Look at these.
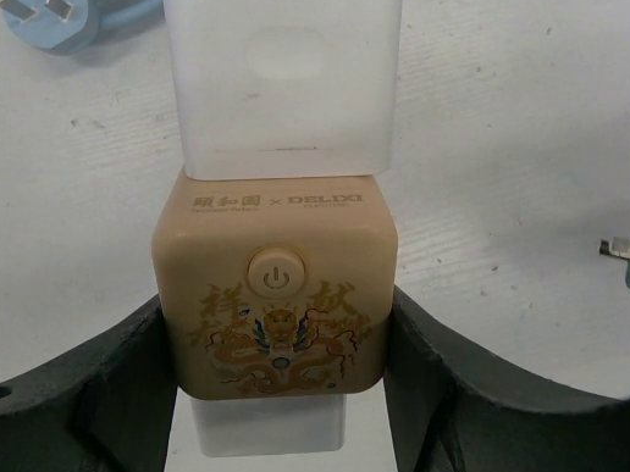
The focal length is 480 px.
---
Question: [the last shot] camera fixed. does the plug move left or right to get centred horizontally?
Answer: right

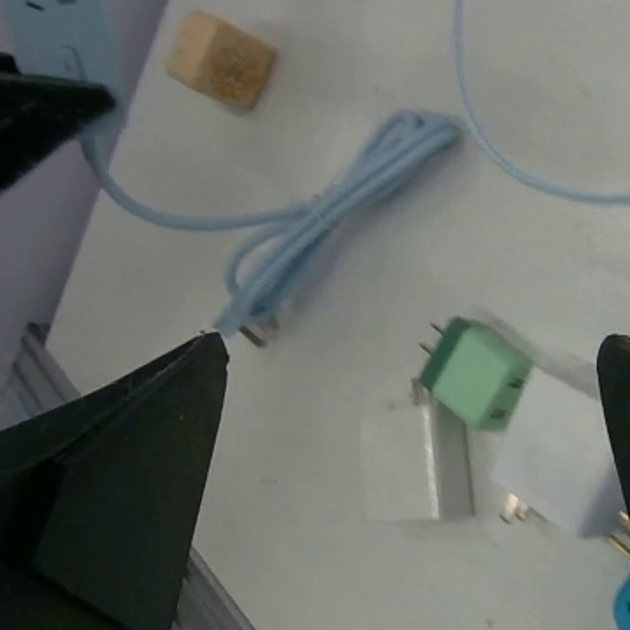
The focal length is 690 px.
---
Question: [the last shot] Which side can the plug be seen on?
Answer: right

